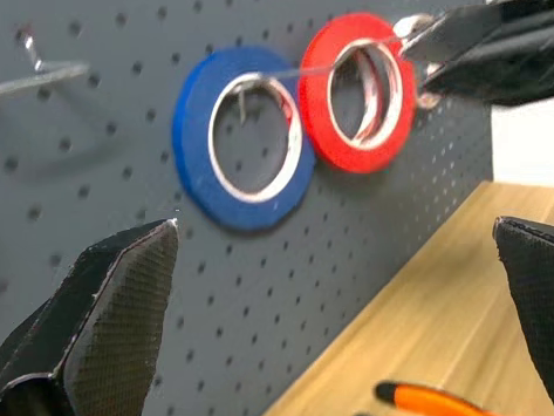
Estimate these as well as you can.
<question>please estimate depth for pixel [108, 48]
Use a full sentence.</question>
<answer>The depth of pixel [108, 48] is 8.8 inches.</answer>
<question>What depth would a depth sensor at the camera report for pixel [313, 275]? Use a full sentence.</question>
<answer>The estimated depth of pixel [313, 275] from the camera is 14.7 inches.</answer>
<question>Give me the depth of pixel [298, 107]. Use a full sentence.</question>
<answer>Pixel [298, 107] lies at roughly 12.1 inches from the camera.</answer>
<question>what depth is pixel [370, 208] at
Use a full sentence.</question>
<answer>The camera is separated from pixel [370, 208] by 16.6 inches.</answer>
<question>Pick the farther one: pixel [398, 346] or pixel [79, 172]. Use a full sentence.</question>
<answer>Of pixel [398, 346] and pixel [79, 172], the more distant from the viewpoint is pixel [398, 346].</answer>
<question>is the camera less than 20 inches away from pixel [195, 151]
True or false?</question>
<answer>true</answer>
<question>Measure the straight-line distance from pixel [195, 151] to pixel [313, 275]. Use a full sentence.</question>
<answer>As the crow flies, pixel [195, 151] to pixel [313, 275] is 6.5 inches.</answer>
